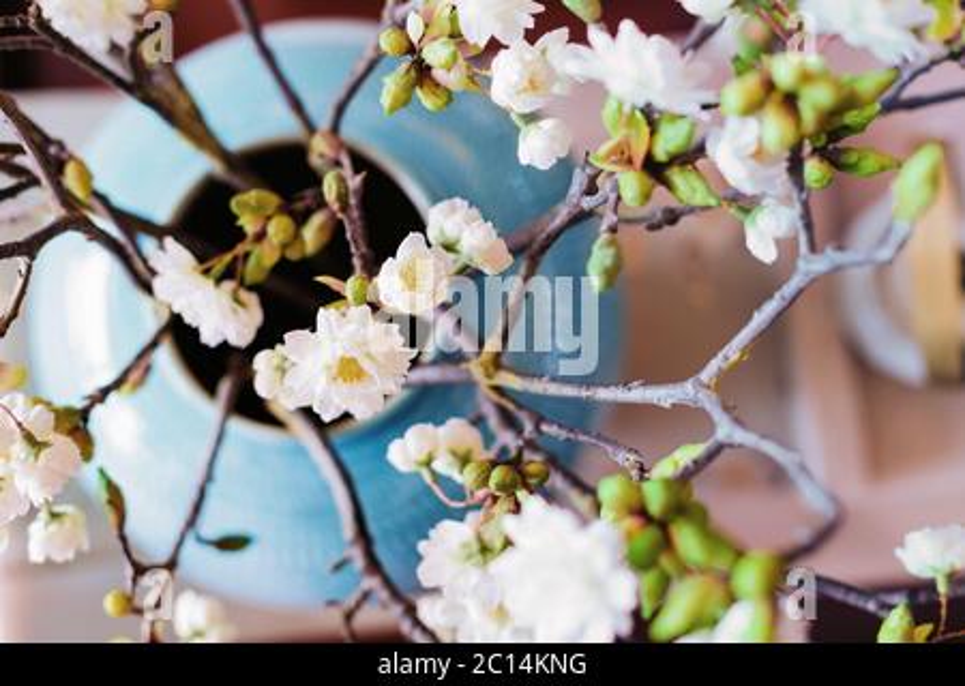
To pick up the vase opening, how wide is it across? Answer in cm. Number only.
11.5

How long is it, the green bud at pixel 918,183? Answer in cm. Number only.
2.2

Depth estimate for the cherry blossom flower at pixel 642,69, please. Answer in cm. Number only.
54.3

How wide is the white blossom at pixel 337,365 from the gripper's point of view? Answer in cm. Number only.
3.6

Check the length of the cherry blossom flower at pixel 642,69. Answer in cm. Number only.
4.2

